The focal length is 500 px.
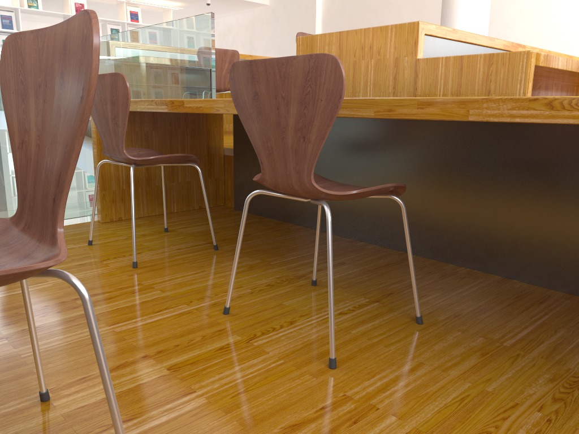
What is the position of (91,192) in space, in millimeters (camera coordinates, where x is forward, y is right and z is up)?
(2518, -992, 123)

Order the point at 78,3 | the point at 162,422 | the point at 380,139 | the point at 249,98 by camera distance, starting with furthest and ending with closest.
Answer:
1. the point at 78,3
2. the point at 380,139
3. the point at 249,98
4. the point at 162,422

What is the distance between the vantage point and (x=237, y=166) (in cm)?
283

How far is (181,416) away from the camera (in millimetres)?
960

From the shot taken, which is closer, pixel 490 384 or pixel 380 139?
pixel 490 384

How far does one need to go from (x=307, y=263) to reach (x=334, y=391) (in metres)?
0.89

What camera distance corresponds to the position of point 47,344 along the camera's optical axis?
4.06 ft

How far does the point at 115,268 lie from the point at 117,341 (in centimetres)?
62

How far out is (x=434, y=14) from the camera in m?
6.65

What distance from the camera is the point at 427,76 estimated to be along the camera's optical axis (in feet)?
7.03

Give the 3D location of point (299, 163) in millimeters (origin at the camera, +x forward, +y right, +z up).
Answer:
(1176, 25, 125)

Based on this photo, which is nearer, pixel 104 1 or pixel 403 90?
pixel 403 90

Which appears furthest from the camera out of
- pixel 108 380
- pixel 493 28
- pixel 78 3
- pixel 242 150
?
pixel 78 3

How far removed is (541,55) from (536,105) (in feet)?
3.75

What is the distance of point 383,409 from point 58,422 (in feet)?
2.03

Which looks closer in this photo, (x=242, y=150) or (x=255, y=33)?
(x=242, y=150)

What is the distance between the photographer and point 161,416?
96 cm

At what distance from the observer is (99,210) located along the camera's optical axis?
2518 millimetres

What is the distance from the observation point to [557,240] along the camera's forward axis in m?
1.63

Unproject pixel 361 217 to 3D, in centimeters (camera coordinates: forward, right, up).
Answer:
(222, 32, 0)

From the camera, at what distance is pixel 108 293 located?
5.18ft

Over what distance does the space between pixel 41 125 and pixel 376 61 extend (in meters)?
1.86

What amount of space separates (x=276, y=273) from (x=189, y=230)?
0.75 meters
